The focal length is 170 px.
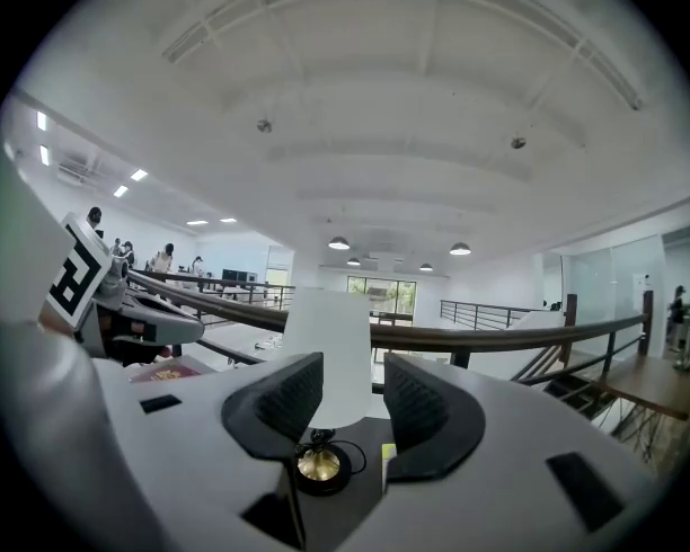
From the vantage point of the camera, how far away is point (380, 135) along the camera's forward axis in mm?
2385

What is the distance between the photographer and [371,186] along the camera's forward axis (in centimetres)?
369.8

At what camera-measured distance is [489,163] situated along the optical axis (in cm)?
226.8

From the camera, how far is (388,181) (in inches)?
136.92

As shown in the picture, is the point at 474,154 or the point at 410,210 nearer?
the point at 474,154

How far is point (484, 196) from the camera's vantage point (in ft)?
10.186

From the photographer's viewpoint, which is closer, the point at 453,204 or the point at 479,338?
the point at 479,338

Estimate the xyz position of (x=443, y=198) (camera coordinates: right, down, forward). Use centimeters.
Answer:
(241.5, -189.4, 357.6)

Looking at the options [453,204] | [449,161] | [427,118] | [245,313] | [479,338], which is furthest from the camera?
[453,204]

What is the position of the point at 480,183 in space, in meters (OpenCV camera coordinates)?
(2.944, -2.016, 2.782)

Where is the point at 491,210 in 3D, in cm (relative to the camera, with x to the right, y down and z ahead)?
(384.1, -172.5, 343.7)

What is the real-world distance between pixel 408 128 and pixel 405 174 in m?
1.080

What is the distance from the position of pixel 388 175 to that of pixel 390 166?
26.2 cm

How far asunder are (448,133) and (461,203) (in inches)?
80.89

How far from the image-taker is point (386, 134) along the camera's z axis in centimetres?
233.6

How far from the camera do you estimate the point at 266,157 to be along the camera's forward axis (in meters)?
2.925

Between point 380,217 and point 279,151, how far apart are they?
124.87 inches

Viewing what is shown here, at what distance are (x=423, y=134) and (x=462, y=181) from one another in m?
1.504

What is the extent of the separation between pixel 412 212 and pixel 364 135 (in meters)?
2.500

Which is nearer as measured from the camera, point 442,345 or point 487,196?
point 442,345

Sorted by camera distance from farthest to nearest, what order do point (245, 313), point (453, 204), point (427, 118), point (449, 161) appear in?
1. point (453, 204)
2. point (449, 161)
3. point (427, 118)
4. point (245, 313)

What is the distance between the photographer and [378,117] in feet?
6.681

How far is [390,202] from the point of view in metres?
4.073
